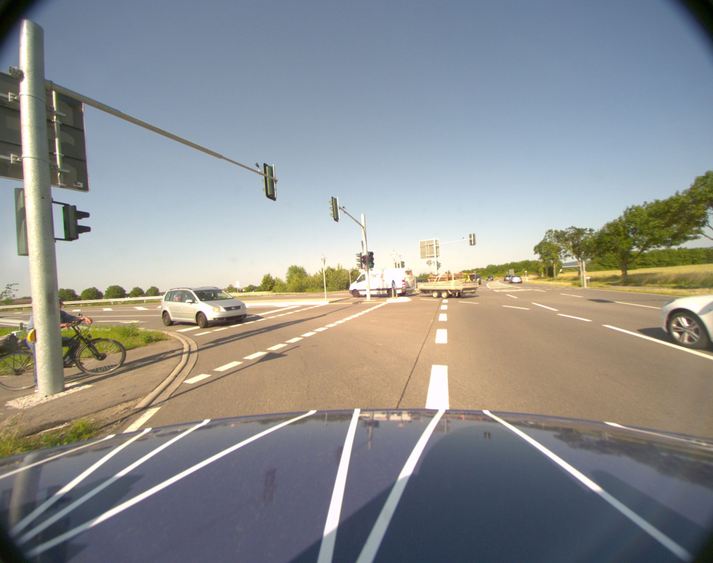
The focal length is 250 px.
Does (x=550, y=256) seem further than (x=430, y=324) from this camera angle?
Yes

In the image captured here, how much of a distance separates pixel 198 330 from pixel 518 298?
17.6 metres

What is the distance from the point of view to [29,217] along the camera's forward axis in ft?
12.8

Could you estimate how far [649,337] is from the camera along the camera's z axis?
5.82 metres

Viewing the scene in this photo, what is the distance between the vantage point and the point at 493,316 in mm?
9571

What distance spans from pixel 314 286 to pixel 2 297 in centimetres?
4604

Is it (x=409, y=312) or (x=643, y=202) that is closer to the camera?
(x=409, y=312)

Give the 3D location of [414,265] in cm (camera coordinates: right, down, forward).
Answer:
(710, -234, 3119)

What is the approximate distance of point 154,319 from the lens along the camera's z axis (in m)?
14.8

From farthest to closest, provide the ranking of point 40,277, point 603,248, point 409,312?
1. point 603,248
2. point 409,312
3. point 40,277

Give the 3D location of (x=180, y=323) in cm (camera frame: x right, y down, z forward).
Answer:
(-734, 163, 1036)

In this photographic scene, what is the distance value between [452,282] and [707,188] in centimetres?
2079

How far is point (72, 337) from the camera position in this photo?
4585mm

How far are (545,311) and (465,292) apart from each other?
5191mm

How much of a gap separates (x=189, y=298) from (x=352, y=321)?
7.15 meters

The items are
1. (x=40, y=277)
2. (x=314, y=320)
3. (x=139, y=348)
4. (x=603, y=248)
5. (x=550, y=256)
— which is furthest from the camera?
(x=550, y=256)

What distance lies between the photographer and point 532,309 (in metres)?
10.8

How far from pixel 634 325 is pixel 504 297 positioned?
33.3 feet

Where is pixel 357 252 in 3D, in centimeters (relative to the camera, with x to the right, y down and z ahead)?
(-2, -232, 1821)

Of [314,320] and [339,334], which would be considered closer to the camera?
[339,334]

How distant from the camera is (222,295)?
11285 millimetres

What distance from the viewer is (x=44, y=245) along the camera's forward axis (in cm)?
404

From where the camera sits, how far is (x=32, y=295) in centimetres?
388
